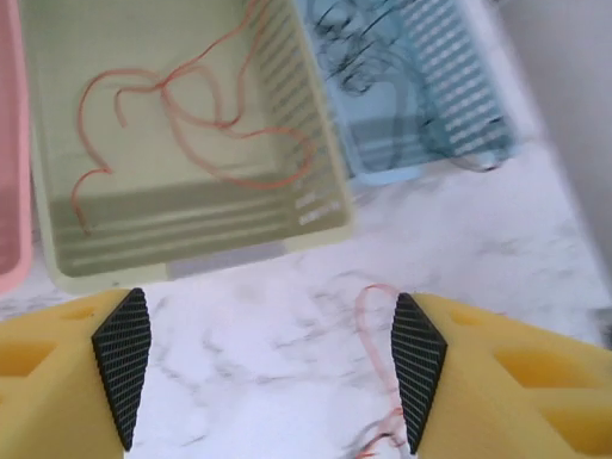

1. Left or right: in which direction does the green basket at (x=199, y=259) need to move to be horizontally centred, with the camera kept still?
right
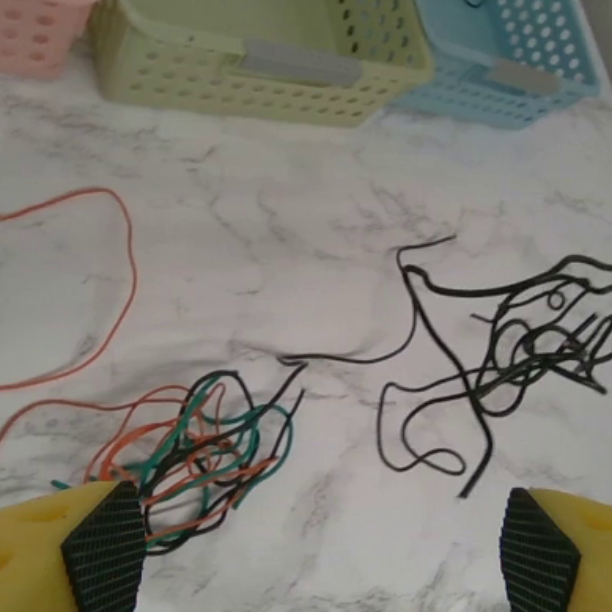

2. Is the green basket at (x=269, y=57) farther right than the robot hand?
no
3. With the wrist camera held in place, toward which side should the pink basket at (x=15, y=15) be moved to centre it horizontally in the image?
right
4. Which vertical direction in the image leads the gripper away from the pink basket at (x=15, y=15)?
down
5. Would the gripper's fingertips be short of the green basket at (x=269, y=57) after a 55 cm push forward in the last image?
no
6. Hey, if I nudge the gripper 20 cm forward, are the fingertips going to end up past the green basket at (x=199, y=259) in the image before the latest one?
yes
